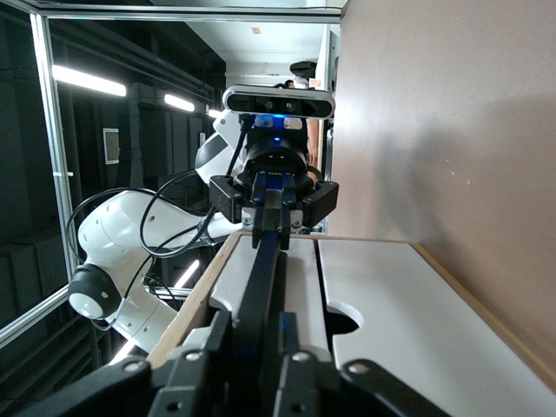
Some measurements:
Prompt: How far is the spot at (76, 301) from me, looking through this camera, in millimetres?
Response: That's 611 millimetres.

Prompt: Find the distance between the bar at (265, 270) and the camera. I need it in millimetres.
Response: Roughly 188 millimetres.

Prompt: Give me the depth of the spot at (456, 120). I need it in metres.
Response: Depth: 0.295 metres.

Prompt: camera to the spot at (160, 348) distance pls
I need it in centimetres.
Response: It's 17.1 centimetres away.

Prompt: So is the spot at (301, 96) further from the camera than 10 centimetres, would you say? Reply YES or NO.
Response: YES.

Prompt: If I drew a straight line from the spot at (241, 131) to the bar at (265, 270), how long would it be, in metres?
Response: The distance is about 0.219 metres.

